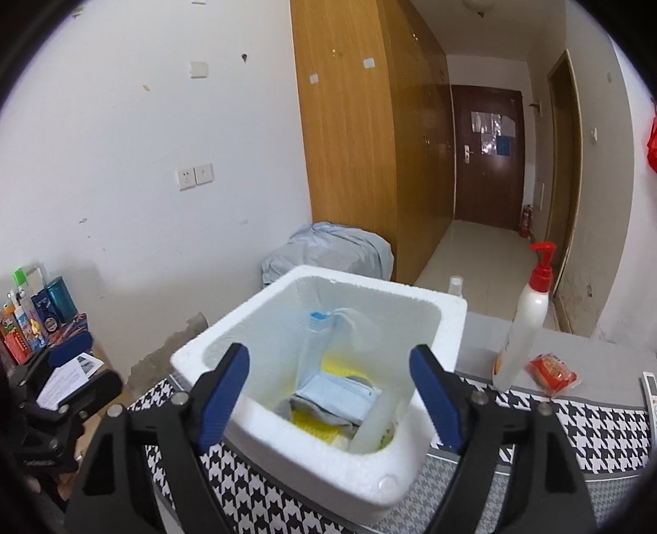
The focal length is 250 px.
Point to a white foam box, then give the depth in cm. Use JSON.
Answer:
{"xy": [395, 464], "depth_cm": 8.7}

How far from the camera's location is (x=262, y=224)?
129.9cm

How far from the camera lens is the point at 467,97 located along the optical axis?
235.8 centimetres

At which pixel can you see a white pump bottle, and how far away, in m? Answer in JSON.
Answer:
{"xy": [524, 328], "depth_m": 0.212}

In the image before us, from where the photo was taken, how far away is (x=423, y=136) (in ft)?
4.944

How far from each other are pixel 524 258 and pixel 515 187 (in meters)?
1.229

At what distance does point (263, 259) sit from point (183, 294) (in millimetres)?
500

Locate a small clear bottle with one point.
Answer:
[456,286]

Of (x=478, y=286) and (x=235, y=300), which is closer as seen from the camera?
(x=235, y=300)

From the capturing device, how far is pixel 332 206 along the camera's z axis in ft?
4.962

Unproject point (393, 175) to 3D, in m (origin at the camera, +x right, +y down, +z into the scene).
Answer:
(0.339, -0.540, 1.201)

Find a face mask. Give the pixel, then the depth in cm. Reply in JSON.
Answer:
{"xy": [325, 328], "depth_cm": 25.8}

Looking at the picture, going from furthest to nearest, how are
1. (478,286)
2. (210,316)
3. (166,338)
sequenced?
(478,286)
(210,316)
(166,338)

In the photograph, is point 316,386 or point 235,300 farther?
point 235,300

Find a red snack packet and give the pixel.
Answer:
(552, 369)

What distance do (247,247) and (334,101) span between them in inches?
37.50

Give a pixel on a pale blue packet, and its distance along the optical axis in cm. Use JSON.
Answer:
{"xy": [336, 397], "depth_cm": 24.5}

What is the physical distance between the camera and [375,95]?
1.021 metres

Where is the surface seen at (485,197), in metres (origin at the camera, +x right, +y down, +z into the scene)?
(2.208, -1.158, 2.912)

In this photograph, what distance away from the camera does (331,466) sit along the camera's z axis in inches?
3.53

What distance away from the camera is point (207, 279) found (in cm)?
109.3

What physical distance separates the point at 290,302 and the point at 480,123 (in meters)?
3.704

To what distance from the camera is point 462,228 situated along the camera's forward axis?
3.031 metres
